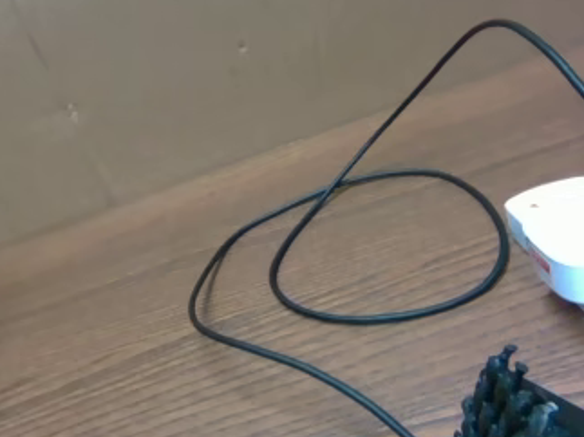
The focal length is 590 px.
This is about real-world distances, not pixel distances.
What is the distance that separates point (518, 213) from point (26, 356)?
368mm

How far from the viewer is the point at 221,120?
611mm

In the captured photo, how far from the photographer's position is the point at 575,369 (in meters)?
0.305

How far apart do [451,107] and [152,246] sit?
308mm

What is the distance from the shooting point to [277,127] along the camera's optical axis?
62.2 cm

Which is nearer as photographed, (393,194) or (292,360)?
(292,360)

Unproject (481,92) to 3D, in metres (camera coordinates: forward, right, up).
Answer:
(0.582, 0.174, 0.119)

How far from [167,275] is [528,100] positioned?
1.133 feet

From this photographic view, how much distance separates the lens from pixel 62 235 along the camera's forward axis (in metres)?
0.621

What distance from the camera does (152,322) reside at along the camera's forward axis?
0.435m

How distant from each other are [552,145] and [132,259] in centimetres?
35.3

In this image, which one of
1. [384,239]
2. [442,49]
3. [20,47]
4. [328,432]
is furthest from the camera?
[442,49]

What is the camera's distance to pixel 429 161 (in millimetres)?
507

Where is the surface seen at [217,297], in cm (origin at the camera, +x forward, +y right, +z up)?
(43.9, -5.6, -5.8)

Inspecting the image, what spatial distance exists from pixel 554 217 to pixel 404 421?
0.436 feet

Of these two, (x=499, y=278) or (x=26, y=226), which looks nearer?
(x=499, y=278)

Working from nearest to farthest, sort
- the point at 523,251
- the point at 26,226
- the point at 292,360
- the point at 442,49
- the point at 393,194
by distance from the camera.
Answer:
1. the point at 292,360
2. the point at 523,251
3. the point at 393,194
4. the point at 442,49
5. the point at 26,226

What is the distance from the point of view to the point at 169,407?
1.179ft

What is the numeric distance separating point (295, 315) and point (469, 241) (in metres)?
0.122

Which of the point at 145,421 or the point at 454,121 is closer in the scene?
the point at 145,421

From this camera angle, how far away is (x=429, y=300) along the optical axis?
0.371m

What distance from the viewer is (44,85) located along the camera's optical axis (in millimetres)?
571

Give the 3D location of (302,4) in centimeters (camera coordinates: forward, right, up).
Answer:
(56.6, 0.9, 20.8)
